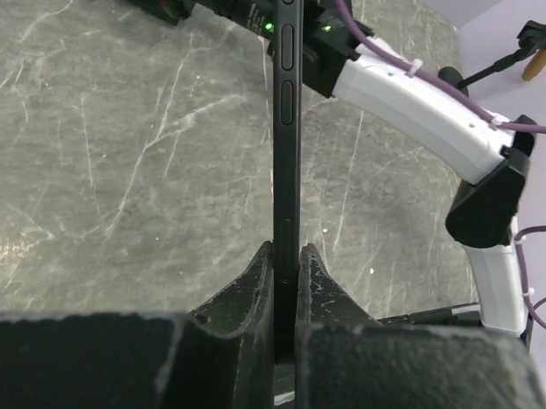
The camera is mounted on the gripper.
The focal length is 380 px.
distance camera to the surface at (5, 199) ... 35 centimeters
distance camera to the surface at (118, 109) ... 42 centimeters
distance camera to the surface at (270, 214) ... 49 centimeters
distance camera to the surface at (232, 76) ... 51 centimeters
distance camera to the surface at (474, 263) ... 44 centimeters
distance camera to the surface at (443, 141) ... 36 centimeters
